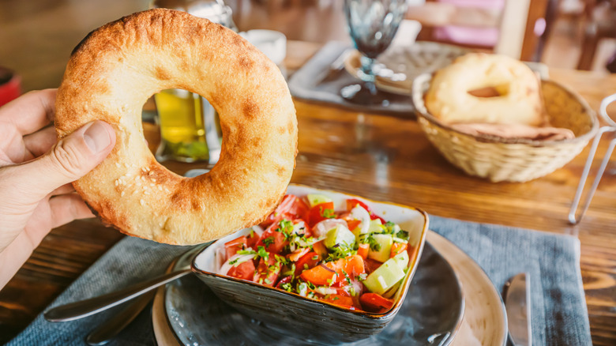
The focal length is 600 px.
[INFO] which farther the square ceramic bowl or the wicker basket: the wicker basket
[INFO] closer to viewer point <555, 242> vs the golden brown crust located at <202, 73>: the golden brown crust located at <202, 73>
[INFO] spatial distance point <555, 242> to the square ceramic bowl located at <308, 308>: 28.3 centimeters
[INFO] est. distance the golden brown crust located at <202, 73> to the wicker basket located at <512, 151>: 33.8 centimeters
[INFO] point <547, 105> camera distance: 75.7 centimeters
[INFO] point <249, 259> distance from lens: 48.4 centimeters
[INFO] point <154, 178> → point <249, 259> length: 10.1 centimeters
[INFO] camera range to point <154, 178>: 48.2 centimeters
